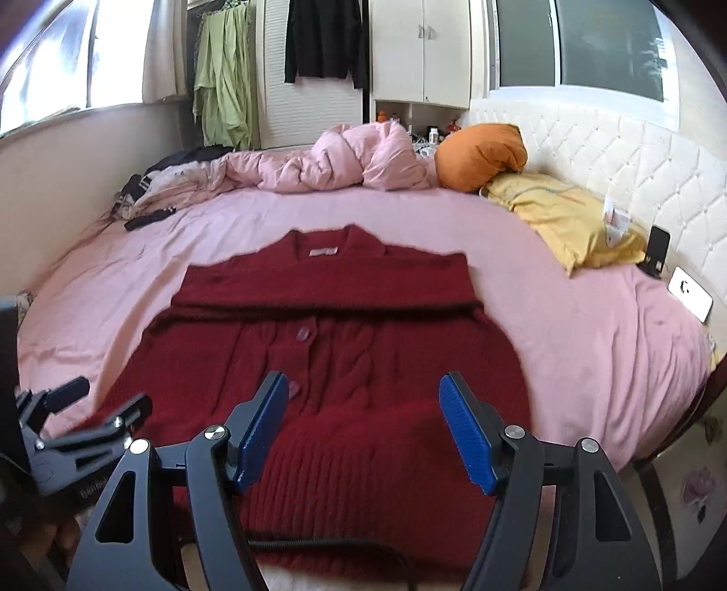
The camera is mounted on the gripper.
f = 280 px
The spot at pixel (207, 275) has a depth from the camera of 45 cm.
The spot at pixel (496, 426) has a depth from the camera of 7 cm.
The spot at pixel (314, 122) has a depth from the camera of 146 cm.
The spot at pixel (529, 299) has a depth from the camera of 41 cm.
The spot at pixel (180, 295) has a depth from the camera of 39 cm.
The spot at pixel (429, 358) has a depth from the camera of 31 cm.
